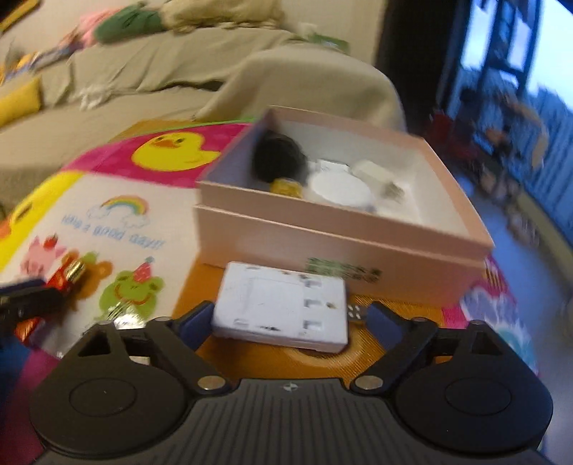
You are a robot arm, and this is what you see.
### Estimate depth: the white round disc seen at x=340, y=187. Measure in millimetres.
213 mm.

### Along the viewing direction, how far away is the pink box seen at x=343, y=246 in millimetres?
153 mm.

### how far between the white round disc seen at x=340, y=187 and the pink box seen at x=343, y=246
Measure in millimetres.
77 mm.

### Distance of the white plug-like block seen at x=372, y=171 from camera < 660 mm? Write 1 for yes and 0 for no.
1

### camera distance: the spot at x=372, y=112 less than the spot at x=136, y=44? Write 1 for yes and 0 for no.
1

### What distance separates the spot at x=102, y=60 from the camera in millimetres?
768 mm.

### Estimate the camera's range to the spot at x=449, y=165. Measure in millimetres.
2010 mm.

